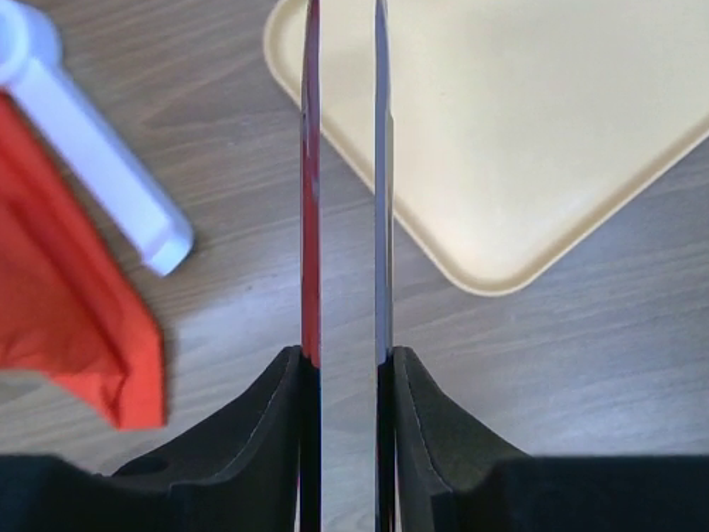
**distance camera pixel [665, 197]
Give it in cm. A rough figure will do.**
31 cm

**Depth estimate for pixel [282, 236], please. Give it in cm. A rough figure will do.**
35 cm

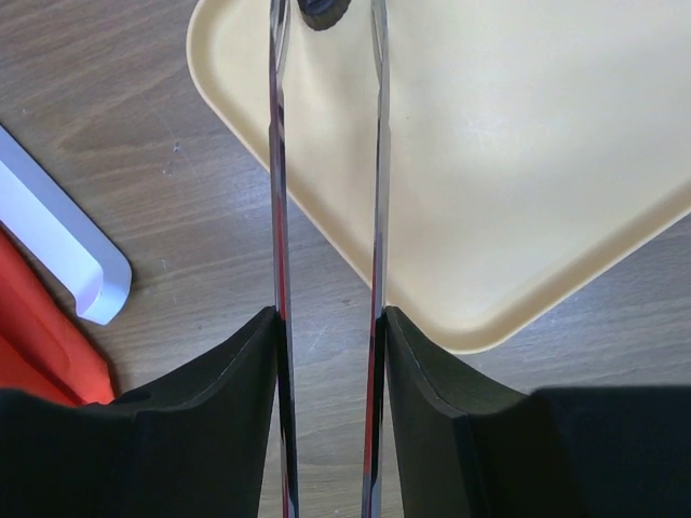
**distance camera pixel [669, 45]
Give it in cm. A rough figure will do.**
18 cm

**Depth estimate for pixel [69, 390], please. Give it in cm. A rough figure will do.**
26 cm

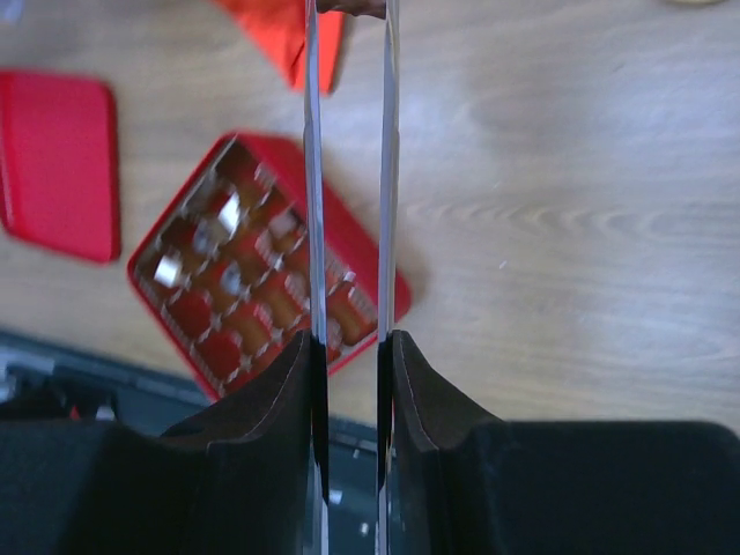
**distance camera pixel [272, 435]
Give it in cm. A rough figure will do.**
7 cm

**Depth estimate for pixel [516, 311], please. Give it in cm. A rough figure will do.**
33 cm

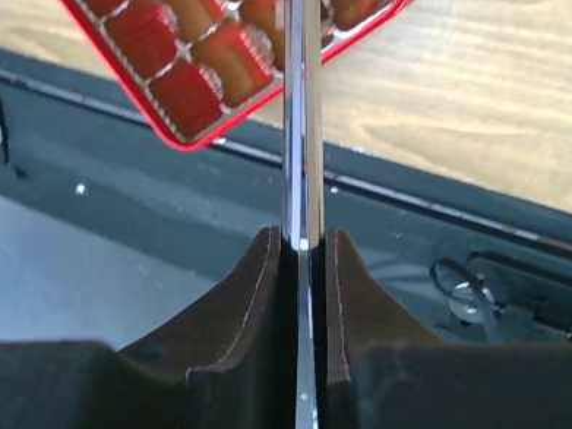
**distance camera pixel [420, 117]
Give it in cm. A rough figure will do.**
32 cm

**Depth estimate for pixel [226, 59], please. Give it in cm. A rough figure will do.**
33 cm

